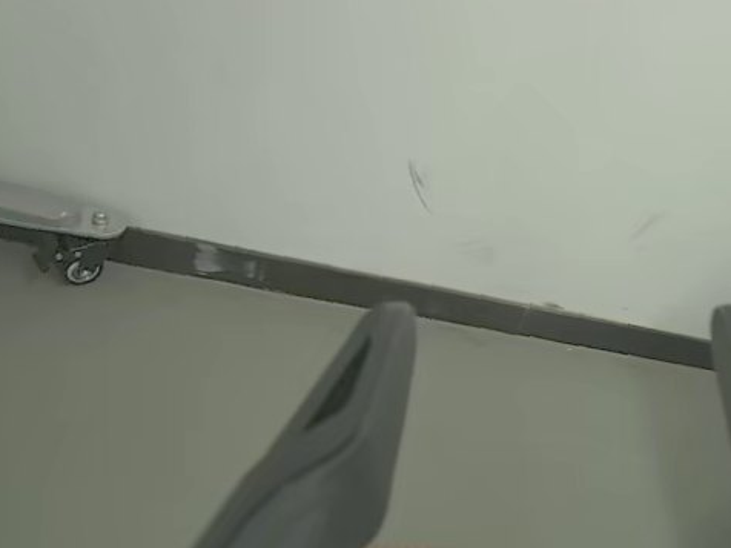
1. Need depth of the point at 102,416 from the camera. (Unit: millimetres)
760 mm.
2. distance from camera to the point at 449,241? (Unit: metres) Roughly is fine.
The camera is 0.88 m from the point at 449,241.
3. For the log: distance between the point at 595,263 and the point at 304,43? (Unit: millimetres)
400 mm
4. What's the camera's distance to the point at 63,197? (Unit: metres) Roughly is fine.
Close to 0.89 m.
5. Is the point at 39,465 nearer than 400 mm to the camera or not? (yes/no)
no
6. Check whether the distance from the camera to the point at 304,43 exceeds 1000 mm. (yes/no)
no
